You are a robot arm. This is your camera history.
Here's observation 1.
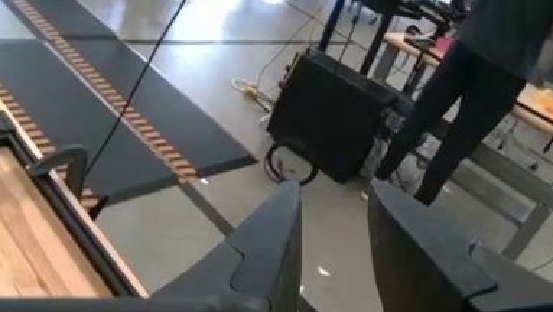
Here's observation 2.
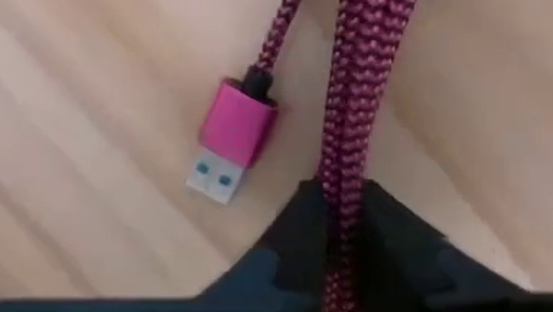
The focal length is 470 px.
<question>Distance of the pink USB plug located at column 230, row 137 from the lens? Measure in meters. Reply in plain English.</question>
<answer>The depth at the pink USB plug located at column 230, row 137 is 0.10 m.</answer>
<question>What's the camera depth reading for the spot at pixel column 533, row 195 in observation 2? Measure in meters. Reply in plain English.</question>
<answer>From where the picture was taken, the spot at pixel column 533, row 195 in observation 2 is about 0.09 m away.</answer>
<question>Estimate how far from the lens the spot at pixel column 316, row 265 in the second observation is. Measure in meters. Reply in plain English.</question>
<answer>The depth at the spot at pixel column 316, row 265 in the second observation is 0.07 m.</answer>
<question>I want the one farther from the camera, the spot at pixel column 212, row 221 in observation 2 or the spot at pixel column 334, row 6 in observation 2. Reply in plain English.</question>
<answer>Seen from the camera, of the spot at pixel column 212, row 221 in observation 2 and the spot at pixel column 334, row 6 in observation 2 the further one is the spot at pixel column 212, row 221 in observation 2.</answer>
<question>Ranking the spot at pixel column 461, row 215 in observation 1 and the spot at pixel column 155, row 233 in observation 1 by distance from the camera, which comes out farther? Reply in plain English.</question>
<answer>In terms of distance to the camera, between the spot at pixel column 461, row 215 in observation 1 and the spot at pixel column 155, row 233 in observation 1 the larger belongs to the spot at pixel column 461, row 215 in observation 1.</answer>
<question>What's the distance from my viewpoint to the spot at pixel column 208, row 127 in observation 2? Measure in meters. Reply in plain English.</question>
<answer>The camera sees the spot at pixel column 208, row 127 in observation 2 at a depth of 0.10 m.</answer>
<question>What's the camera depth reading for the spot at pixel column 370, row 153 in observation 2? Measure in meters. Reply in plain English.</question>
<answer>The z-distance from the camera to the spot at pixel column 370, row 153 in observation 2 is 0.10 m.</answer>
